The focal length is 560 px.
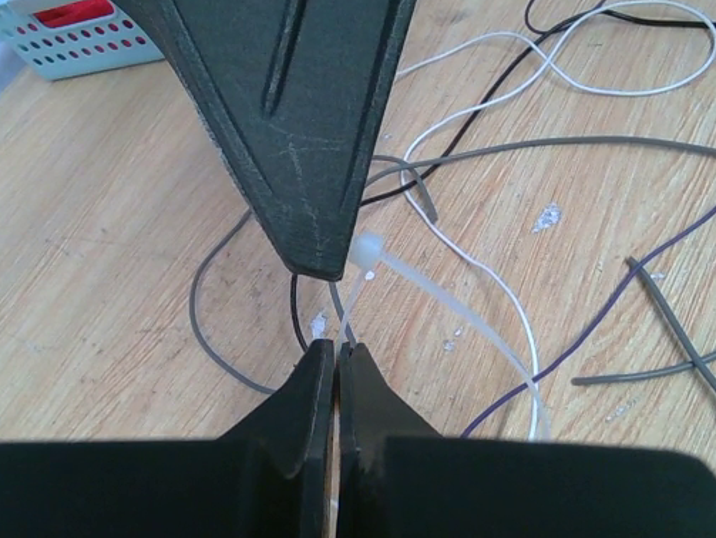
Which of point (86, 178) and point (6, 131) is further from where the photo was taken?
point (6, 131)

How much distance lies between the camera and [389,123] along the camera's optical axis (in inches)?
12.89

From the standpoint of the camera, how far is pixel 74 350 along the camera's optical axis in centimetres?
30.8

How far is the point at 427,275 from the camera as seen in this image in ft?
0.861

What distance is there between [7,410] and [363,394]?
28.6 cm

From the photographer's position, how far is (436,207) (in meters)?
0.283

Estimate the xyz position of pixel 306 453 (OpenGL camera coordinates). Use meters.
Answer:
(-0.007, -0.024, -0.073)

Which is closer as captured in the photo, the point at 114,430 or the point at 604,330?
the point at 604,330

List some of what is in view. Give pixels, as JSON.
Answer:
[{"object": "pale zip tie", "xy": [449, 299]}]

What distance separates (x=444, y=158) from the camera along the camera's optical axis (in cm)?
29.6

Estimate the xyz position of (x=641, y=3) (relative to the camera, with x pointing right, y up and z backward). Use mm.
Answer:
(155, 145, -315)

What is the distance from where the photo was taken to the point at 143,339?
0.972 ft

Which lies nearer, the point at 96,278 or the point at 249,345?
the point at 249,345

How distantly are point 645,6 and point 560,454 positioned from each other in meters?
0.350

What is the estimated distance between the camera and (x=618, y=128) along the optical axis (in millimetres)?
275

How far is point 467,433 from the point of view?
216mm

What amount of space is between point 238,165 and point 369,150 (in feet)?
0.093

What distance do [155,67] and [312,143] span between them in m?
0.390
